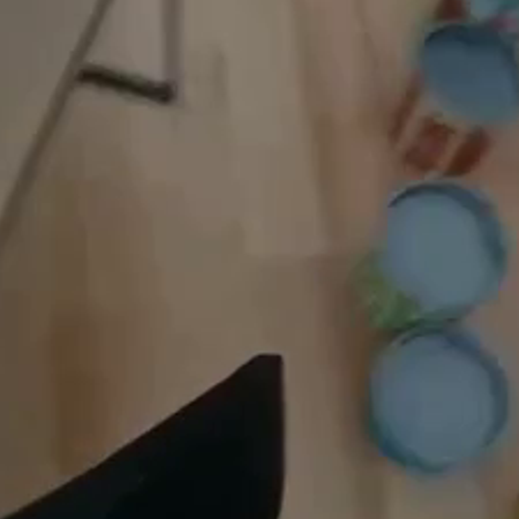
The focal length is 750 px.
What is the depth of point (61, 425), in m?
0.324
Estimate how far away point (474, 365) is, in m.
0.355
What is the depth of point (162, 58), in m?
0.414
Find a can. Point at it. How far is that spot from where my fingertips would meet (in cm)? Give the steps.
Where the fingertips would meet: at (443, 400), depth ≈ 11.0 cm
Can: at (432, 271), depth ≈ 34.0 cm
Ahead = object depth - fingertip depth = 34.0 - 11.0 = 23.0 cm
Right of the fingertips ≈ 1.6 cm
Down from the fingertips ≈ -1.9 cm
Straight-line distance = √(ahead² + right² + down²) = √(23.0² + 1.6² + (-1.9)²) = 23.1 cm
